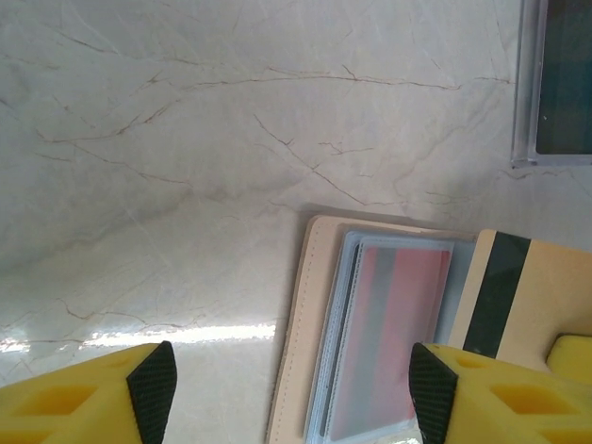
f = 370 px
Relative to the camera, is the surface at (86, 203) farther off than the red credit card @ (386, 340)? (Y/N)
N
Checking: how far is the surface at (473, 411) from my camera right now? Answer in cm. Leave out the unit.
6.4
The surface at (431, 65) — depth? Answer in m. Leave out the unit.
0.163
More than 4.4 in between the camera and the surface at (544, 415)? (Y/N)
N
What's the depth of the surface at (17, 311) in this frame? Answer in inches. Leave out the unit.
4.1
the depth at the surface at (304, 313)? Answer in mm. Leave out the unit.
153
